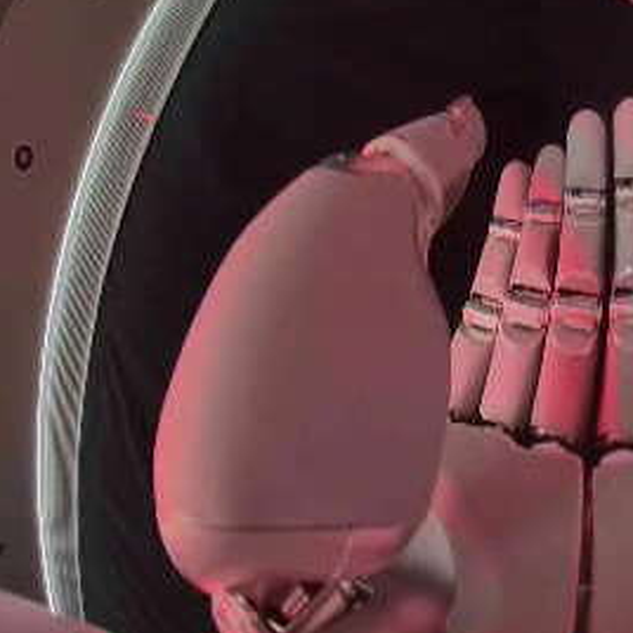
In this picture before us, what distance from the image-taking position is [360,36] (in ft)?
2.198

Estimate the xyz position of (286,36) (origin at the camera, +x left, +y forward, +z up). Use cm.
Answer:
(12.7, 80.0, 63.9)

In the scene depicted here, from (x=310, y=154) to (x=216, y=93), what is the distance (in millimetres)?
454

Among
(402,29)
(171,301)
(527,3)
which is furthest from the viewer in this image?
(171,301)

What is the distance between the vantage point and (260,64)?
0.826 metres

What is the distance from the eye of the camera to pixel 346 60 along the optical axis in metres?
0.680

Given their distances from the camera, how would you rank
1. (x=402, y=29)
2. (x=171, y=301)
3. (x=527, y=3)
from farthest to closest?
(x=171, y=301) → (x=402, y=29) → (x=527, y=3)

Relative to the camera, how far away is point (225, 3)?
3.318 feet

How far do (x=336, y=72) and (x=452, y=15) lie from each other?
30.4 cm

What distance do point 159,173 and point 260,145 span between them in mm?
421

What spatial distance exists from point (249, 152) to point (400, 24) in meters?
0.461

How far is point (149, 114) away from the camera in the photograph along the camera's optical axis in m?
1.008

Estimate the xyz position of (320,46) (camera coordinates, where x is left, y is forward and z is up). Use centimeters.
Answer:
(2.2, 73.1, 56.6)

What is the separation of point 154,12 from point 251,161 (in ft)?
2.532

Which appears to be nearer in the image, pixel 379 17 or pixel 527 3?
pixel 527 3

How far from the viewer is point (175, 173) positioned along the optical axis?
3.002 ft

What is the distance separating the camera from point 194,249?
2.716 feet

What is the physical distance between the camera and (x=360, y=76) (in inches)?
25.70

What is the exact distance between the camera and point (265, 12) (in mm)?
875

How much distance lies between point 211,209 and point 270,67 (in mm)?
360

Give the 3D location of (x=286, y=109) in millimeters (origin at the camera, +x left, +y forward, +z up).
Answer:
(93, 745, 407)

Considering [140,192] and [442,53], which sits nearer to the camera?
[442,53]

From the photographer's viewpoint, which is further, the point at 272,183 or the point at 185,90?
the point at 185,90
